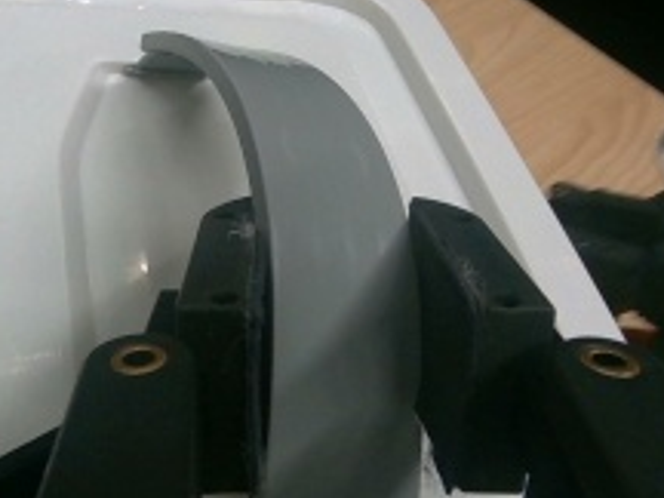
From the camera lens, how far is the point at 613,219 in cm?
26.1

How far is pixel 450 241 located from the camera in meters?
0.091

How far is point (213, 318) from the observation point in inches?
2.93

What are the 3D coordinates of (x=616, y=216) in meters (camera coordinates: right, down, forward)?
(0.106, -0.012, 0.260)

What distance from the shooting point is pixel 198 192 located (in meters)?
0.145

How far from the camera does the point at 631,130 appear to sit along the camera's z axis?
0.492m

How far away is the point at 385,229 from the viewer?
95mm

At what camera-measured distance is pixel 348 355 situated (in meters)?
0.087

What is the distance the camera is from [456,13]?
1.732 feet

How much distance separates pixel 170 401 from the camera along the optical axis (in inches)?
2.50

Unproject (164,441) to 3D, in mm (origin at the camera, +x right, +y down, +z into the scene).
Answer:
(-15, 17, 58)

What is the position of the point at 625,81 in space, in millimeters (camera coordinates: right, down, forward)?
(225, -130, 532)
